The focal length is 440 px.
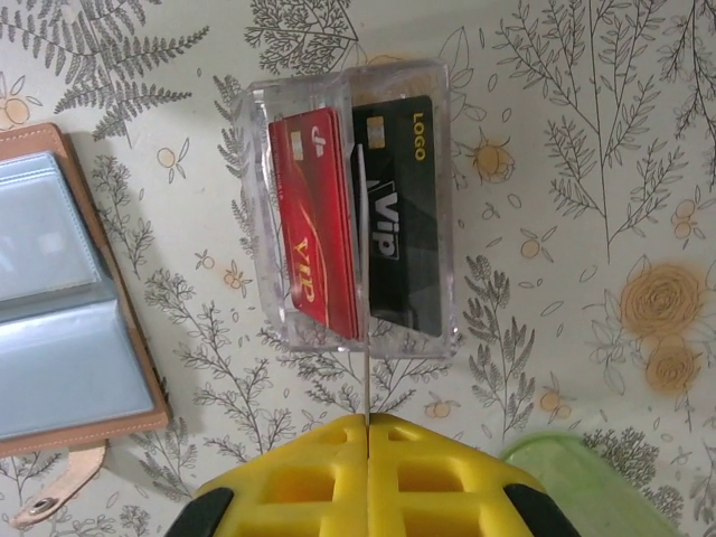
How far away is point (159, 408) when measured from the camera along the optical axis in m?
0.230

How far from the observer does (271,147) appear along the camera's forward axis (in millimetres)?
192

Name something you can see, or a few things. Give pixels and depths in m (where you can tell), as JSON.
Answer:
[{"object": "red card", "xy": [319, 235], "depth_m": 0.173}, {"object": "card holder", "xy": [67, 313], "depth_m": 0.209}, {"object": "black card", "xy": [397, 224], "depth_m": 0.161}, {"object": "thin card", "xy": [363, 257]}, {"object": "clear box", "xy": [347, 84]}]

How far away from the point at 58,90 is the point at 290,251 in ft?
0.407

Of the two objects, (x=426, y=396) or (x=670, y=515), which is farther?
(x=670, y=515)

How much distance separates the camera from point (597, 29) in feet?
0.618

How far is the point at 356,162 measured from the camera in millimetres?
151

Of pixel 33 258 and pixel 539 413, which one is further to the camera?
pixel 539 413

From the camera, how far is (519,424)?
0.245m

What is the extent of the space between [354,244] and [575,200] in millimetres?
120

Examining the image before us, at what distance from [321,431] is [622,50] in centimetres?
20.7

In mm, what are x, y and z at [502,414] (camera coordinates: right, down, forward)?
(79, 82, 243)

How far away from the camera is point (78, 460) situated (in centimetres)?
23.6

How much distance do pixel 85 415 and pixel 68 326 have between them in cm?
5.1

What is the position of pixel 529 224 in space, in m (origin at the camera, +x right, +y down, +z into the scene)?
(0.082, -0.021, 0.212)

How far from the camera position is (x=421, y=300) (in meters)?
0.164

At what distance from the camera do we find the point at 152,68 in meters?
0.189

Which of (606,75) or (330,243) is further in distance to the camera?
(606,75)
